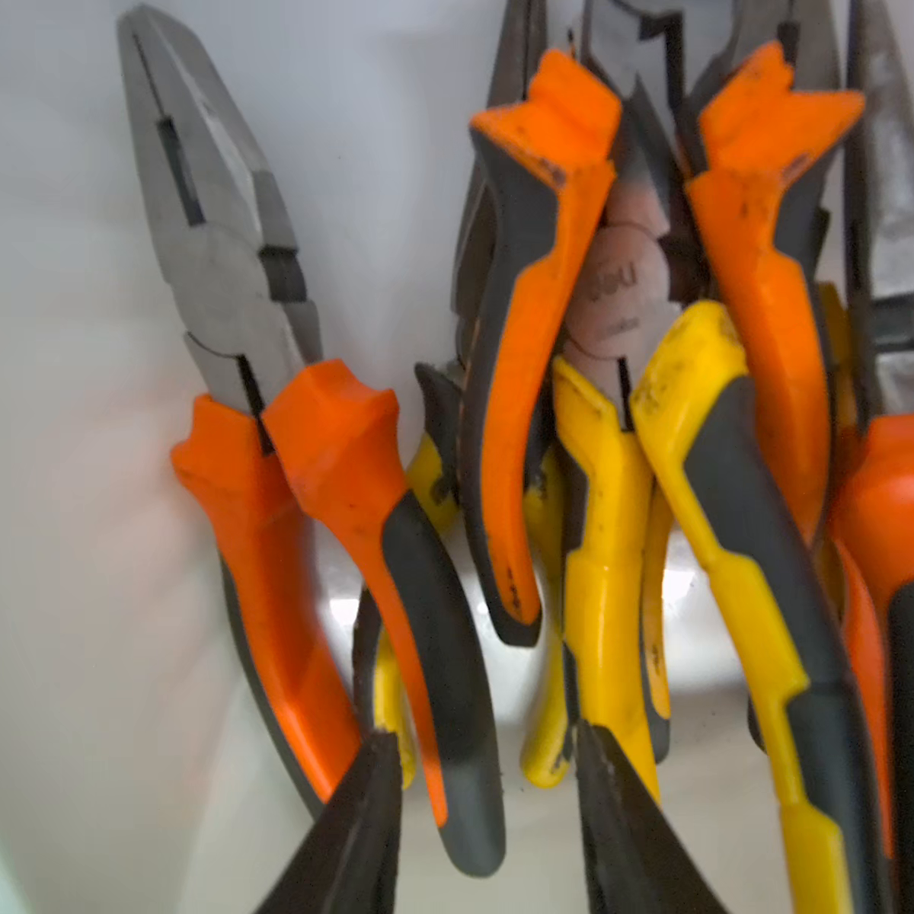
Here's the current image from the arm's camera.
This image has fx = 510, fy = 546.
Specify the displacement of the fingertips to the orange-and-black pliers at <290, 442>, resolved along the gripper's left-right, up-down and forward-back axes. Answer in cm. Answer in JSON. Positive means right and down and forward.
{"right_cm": -3.2, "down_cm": -5.0, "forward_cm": 1.8}

